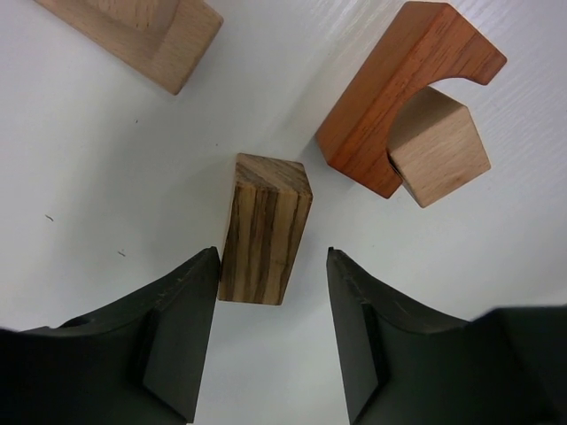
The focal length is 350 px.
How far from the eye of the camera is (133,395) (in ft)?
0.23

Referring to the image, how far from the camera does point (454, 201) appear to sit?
0.17 m

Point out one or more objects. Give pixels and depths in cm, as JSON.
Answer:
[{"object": "tan cube", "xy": [441, 147], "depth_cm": 12.3}, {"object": "reddish-brown arch", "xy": [389, 115], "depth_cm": 11.5}]

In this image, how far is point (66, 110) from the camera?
0.13 m

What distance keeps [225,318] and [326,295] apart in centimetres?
6.0

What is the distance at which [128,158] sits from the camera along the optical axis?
145 mm

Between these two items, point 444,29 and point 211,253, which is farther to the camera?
point 211,253

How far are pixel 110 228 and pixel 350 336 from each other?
12.2cm

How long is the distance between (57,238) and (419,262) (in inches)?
7.29

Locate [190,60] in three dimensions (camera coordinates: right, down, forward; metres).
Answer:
(-0.032, -0.050, 0.114)

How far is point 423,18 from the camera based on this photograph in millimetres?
108

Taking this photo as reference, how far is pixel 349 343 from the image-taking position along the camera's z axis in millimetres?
101

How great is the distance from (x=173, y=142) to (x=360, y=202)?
89 millimetres

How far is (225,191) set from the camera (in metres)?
0.16

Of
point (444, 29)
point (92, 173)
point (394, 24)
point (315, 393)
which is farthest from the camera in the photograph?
point (315, 393)

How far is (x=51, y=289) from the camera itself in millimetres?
178

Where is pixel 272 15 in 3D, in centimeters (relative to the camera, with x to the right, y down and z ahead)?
(-0.5, -7.0, 12.2)

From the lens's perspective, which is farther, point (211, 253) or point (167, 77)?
point (211, 253)
